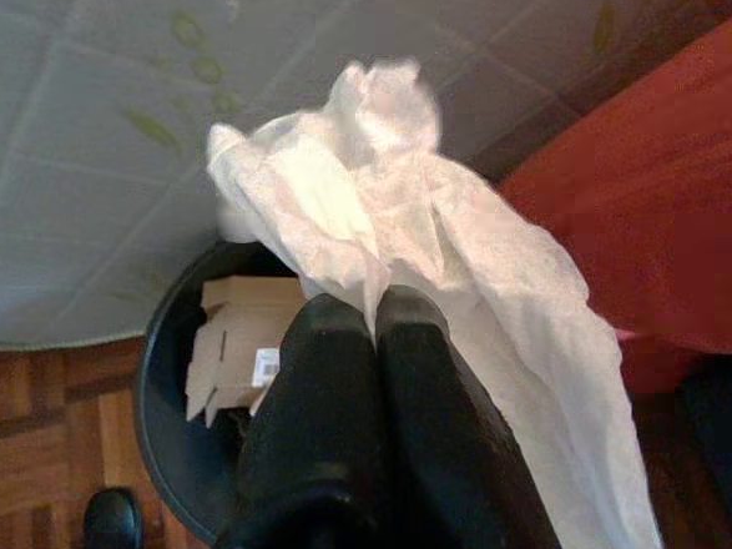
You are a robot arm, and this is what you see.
[request] So how far away from us is the crumpled white tissue at (393, 225) in this picture? Use mm. No need to be exact.
[reply] About 107mm
[request] how far away is the round black waste bin at (173, 349) from the camera in this shot
Use mm. No need to be exact.
[reply] About 459mm
[request] Is the spot at pixel (398, 208) farther from the camera than the spot at pixel (142, 263)? (Y/N)
[reply] N
[request] Can you see whether the spot at pixel (459, 263) or the spot at pixel (139, 502) is farther from the camera?
[reply] The spot at pixel (139, 502)
